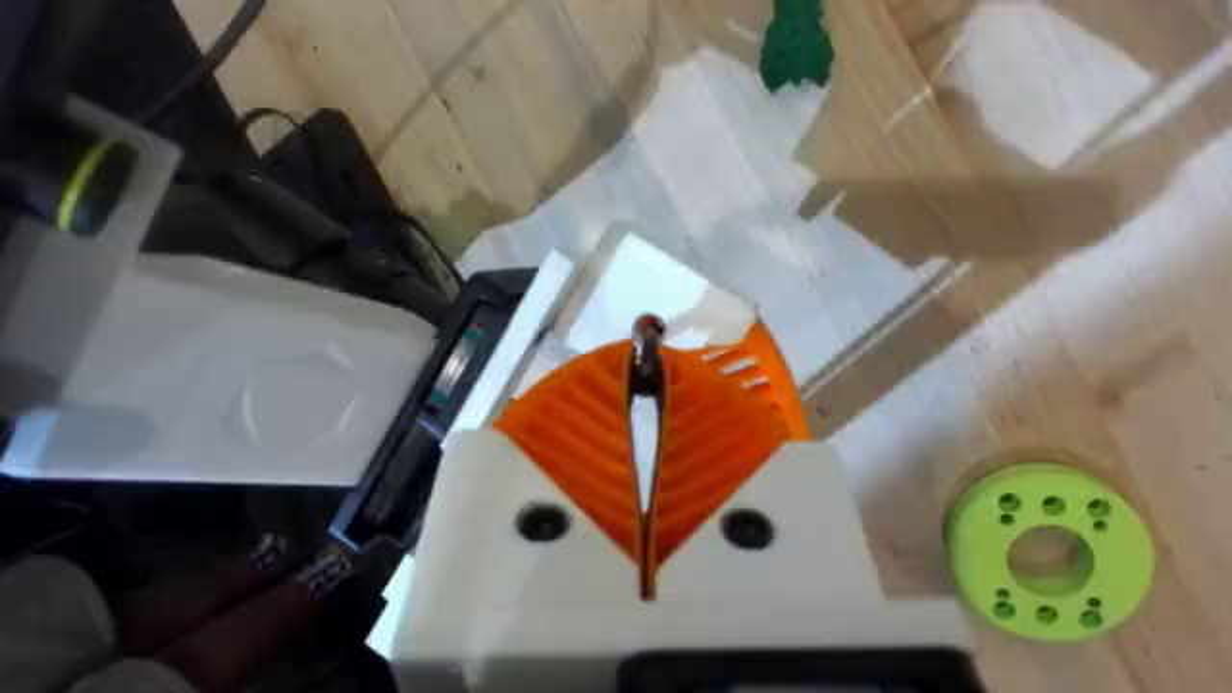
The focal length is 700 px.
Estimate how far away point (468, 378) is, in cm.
21.5
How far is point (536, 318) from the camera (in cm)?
19.6
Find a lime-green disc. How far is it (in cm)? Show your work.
Location: (1067, 603)
Edge pixels: (978, 483), (1118, 623)
Size in the image = sqrt((1118 - 978)^2 + (623 - 483)^2) = 198 px
Actual size: about 9.0 cm
Distance = focal length * actual size / size in the image = 700 * 9.0 / 198 = 31.8 cm
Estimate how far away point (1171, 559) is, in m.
0.339
